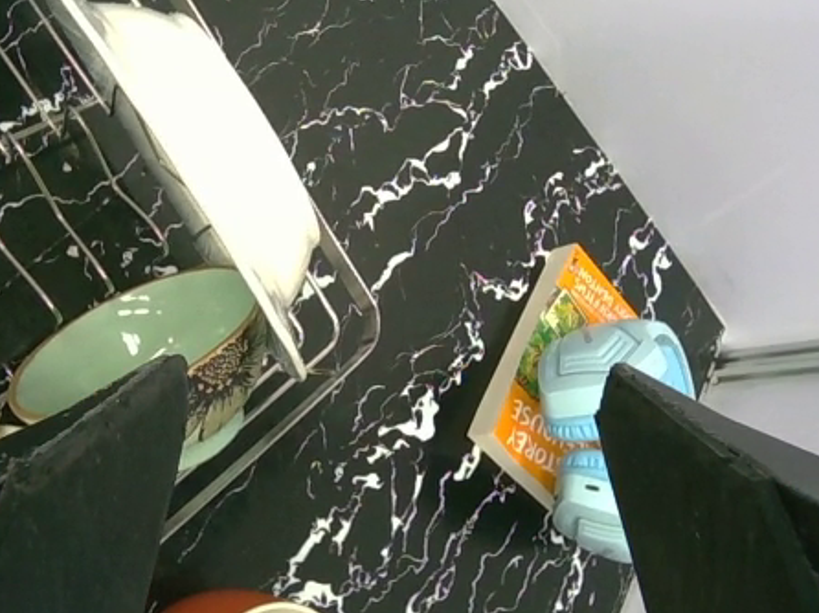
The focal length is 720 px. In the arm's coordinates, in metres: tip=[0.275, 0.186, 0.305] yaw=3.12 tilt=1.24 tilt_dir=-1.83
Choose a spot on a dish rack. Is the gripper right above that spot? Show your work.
Dish rack: pixel (336, 316)
Where the gripper would land: (76, 451)
Error right in the image ≈ 0.158 m
Error up in the image ≈ 0.096 m
Image right, in the arm's axes = (cos(yaw), sin(yaw)) = (cos(3.12), sin(3.12)) = (-1.000, 0.022)
Image up, in the arm's axes = (-sin(yaw), cos(yaw)) = (-0.022, -1.000)
Move = error right × image right + error up × image up = 0.158 × (-1.000, 0.022) + 0.096 × (-0.022, -1.000) = (-0.160, -0.093) m
New position = tip + move = (0.275, 0.186) + (-0.160, -0.093) = (0.115, 0.093) m
Distance to move = √((-0.160)² + (-0.093)²) = 0.185 m
Lined up (within 0.02 m)? 0.185 ≥ 0.02, so no
